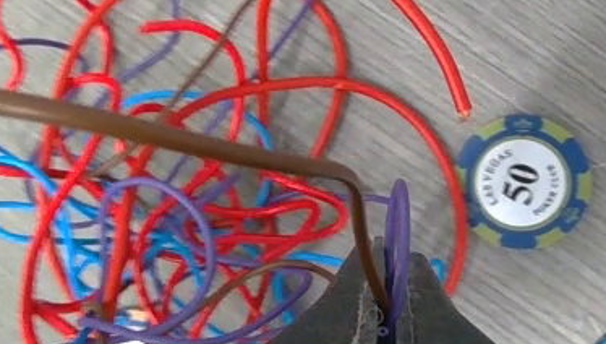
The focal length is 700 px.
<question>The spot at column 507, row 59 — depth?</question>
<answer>roughly 19.7 centimetres</answer>
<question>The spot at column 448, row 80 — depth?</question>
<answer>roughly 19.9 centimetres</answer>
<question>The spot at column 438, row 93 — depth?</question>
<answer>roughly 20.5 centimetres</answer>
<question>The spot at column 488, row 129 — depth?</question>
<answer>roughly 20.0 centimetres</answer>
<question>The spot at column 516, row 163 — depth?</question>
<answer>roughly 19.9 centimetres</answer>
